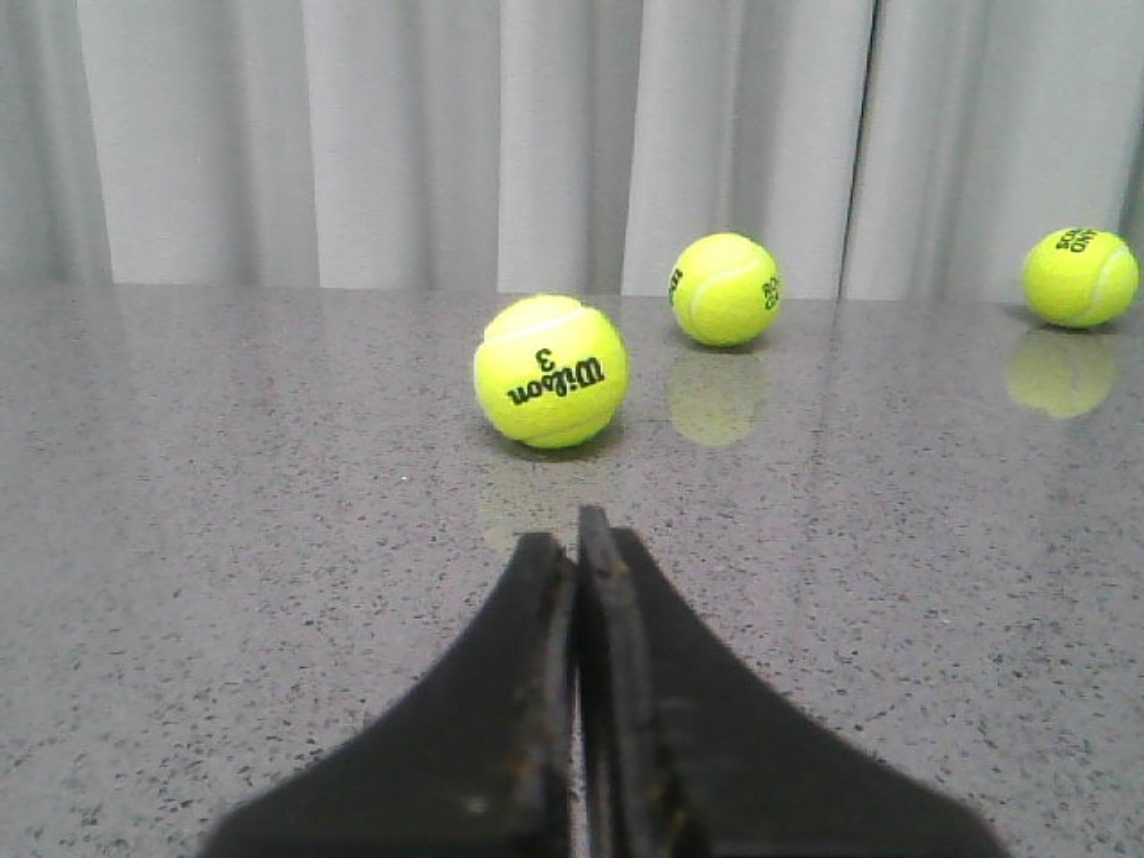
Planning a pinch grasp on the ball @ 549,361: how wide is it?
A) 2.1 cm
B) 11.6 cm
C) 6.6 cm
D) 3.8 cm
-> C) 6.6 cm
